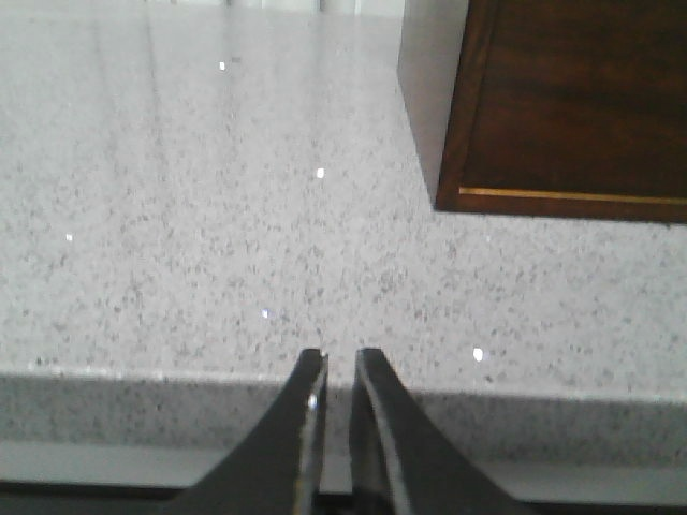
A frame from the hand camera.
Query: Which lies at the greater depth: the spot at pixel (1, 141) or the spot at pixel (341, 395)?
Result: the spot at pixel (1, 141)
Query: How much is the distance from the spot at pixel (1, 141) to the spot at pixel (479, 306)? (in mm)
Result: approximately 314 mm
Query: Is the spot at pixel (40, 160) less than 800 mm from the camera?
Result: yep
